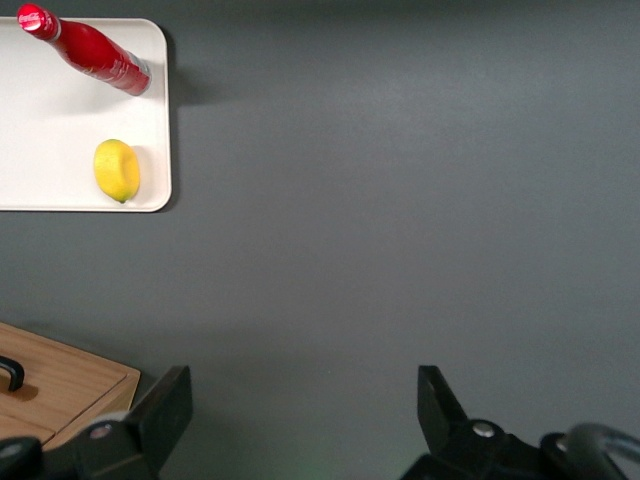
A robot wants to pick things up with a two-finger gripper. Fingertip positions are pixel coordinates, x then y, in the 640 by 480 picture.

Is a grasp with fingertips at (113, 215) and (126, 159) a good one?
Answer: No

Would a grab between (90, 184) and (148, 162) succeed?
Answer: Yes

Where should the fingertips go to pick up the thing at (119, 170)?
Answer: [[91, 160], [148, 180]]

